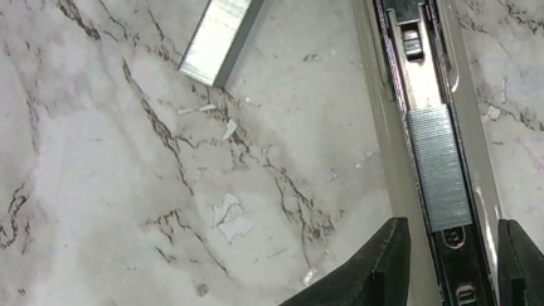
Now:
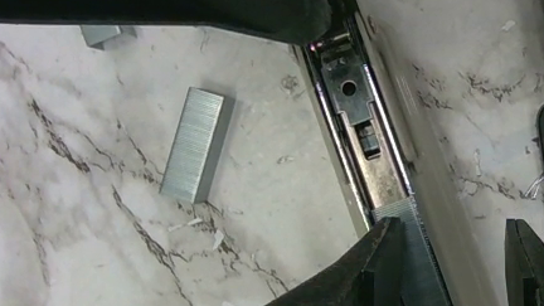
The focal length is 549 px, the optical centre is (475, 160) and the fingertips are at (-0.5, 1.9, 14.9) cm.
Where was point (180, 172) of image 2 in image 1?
[202, 53]
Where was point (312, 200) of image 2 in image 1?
[334, 103]
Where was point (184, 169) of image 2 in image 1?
[207, 51]
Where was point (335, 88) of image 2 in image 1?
out of view
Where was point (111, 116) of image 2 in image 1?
out of view
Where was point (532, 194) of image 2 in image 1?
out of view
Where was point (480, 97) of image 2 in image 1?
[515, 26]
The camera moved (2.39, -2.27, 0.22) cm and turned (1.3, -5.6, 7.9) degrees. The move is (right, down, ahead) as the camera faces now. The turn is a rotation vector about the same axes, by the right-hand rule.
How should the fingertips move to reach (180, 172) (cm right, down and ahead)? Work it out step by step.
Match in image 1: (202, 53)
Lens distortion: small
Without the rotation = (202, 53) rotated by (-1.3, 5.6, -7.9) degrees = (256, 103)
Parallax in x = 256 - 180 = 76 px
Pixels from centre = 256 - 475 = -219 px
Depth = (focal length * move right - pixels from centre * move ahead) / parallax = (549 * 2.39 - (-219) * 0.22) / 76 = (1312.11 - (-48.18)) / 76 = 1360.29 / 76 = 17.9 cm
Right of the camera = (x - centre x) * depth / focal length = (180 - 475) * 17.9 / 549 = -9.6 cm
Down from the camera = (y - centre y) * depth / focal length = (172 - 160) * 17.9 / 549 = 0.4 cm
From the fingertips = (right, down, depth) - fingertips = (-9.6, 0.4, 17.9) - (-0.5, 1.9, 14.9) = (-9.1, -1.5, 3.0) cm
Between the fingers? no
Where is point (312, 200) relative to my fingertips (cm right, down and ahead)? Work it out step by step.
Match in image 1: (334, 103)
Lens distortion: small
Without the rotation = (334, 103) rotated by (-1.3, 5.6, -7.9) degrees = (385, 132)
Parallax in x = 385 - 312 = 73 px
Pixels from centre = 385 - 475 = -90 px
Depth = (focal length * move right - pixels from centre * move ahead) / parallax = (549 * 2.39 - (-90) * 0.22) / 73 = (1312.11 - (-19.8)) / 73 = 1331.91 / 73 = 18.2 cm
Right of the camera = (x - centre x) * depth / focal length = (312 - 475) * 18.2 / 549 = -5.4 cm
Down from the camera = (y - centre y) * depth / focal length = (200 - 160) * 18.2 / 549 = 1.3 cm
From the fingertips = (right, down, depth) - fingertips = (-5.4, 1.3, 18.2) - (-0.5, 1.9, 14.9) = (-4.9, -0.6, 3.3) cm
Between the fingers? no
